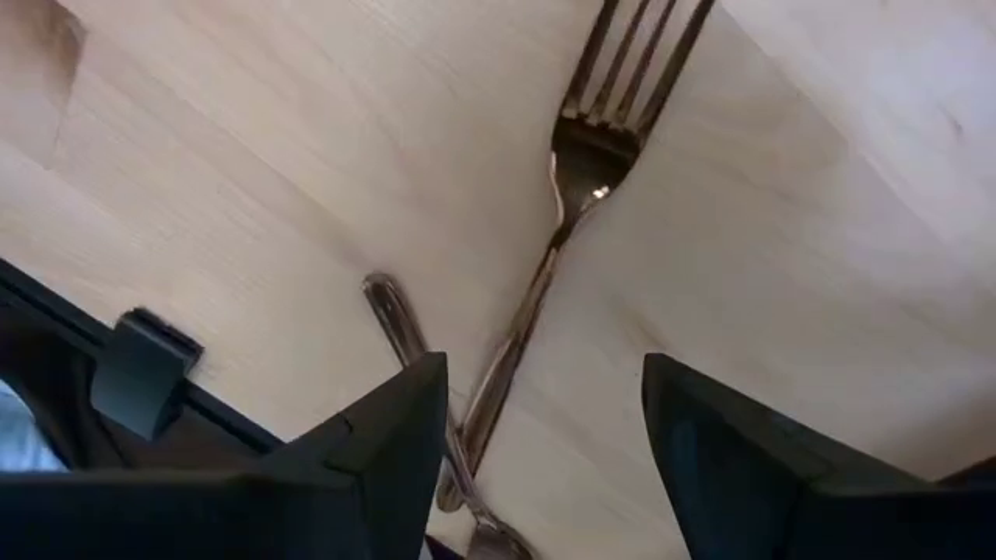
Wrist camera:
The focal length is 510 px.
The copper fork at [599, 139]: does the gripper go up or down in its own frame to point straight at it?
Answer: Up
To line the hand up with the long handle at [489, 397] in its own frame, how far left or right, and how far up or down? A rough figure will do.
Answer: Left 1 cm / down 3 cm
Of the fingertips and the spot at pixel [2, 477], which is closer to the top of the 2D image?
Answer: The fingertips
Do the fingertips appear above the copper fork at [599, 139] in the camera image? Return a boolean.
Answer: False
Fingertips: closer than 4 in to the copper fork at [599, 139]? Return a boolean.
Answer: True
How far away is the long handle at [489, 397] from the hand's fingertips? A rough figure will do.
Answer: roughly 5 cm
